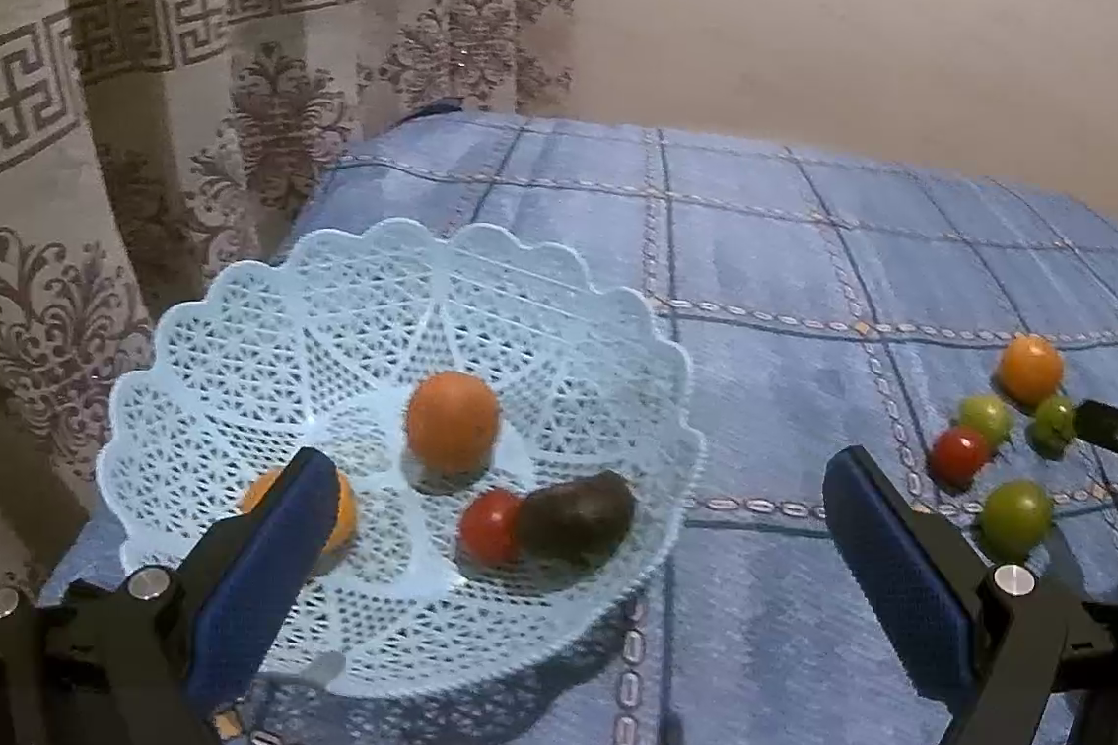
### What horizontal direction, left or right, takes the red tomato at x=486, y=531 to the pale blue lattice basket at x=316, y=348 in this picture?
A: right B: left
B

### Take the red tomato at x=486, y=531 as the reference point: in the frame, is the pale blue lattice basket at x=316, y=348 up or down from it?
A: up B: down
A

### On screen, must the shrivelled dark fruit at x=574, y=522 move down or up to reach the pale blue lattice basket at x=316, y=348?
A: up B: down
A

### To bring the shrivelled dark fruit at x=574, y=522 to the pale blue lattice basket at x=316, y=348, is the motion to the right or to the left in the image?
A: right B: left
B

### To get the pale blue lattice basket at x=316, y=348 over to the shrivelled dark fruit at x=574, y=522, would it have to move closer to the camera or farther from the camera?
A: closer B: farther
A

